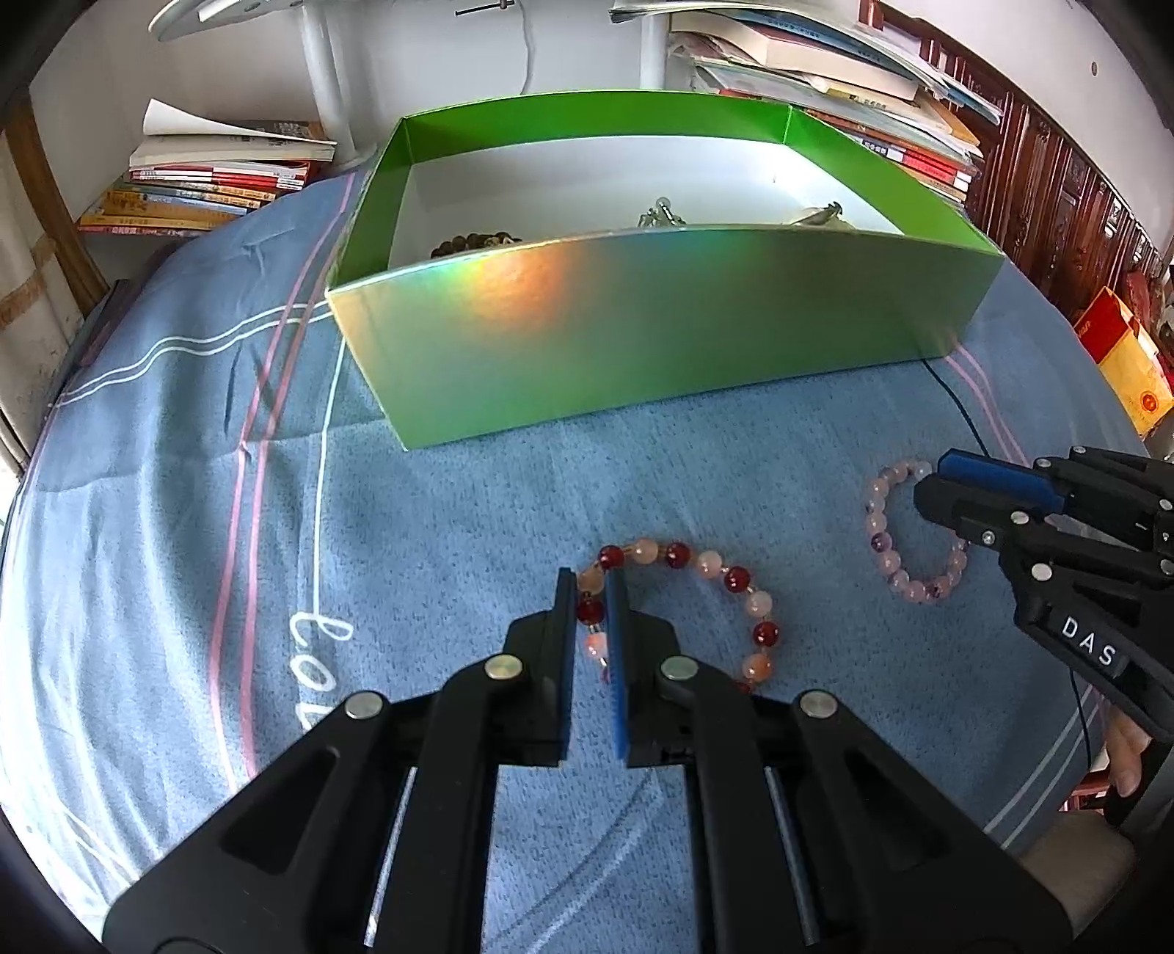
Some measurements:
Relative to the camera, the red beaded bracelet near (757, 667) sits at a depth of one hundred fourteen millimetres.
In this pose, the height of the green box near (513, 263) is seventy-four millimetres.
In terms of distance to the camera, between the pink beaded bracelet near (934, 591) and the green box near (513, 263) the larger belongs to the pink beaded bracelet.
